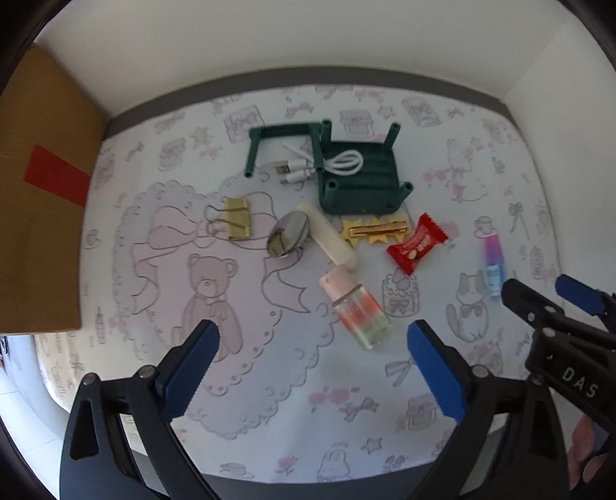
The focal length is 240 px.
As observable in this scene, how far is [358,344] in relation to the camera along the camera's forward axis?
164 mm

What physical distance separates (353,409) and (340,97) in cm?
28.2

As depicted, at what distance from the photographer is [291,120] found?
7.65 inches

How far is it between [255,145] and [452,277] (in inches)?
7.63

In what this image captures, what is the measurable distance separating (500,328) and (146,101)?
0.485 meters

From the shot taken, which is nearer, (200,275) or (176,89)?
(200,275)

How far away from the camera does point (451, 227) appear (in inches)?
7.05

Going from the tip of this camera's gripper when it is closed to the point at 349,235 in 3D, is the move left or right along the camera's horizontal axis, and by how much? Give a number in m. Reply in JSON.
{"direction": "right", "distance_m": 0.027}

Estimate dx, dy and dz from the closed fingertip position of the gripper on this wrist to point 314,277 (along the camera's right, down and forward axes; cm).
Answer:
(0.2, -1.8, 4.1)

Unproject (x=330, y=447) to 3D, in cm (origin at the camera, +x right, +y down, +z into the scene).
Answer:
(1.5, 16.1, 14.9)

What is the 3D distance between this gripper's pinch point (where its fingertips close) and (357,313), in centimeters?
3.5

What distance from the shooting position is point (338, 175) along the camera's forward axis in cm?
17.5

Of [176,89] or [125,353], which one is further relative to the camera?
[176,89]

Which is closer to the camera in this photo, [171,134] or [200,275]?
[200,275]

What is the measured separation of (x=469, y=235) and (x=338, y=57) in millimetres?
236

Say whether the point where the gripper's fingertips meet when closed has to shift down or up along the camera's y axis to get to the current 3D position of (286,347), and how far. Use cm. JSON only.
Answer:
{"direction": "down", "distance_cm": 3.4}

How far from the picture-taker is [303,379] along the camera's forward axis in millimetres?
159

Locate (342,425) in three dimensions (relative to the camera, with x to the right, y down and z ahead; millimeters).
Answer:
(24, 138, 152)

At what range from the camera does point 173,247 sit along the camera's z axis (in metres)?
0.175

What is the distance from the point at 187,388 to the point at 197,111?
0.251 m

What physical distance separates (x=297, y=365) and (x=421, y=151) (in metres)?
0.214

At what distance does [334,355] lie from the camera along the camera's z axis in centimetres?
16.2

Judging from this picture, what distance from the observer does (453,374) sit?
0.064m

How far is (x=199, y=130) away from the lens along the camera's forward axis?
0.193 metres

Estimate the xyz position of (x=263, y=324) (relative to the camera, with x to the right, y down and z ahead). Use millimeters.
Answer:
(-36, 52, 166)
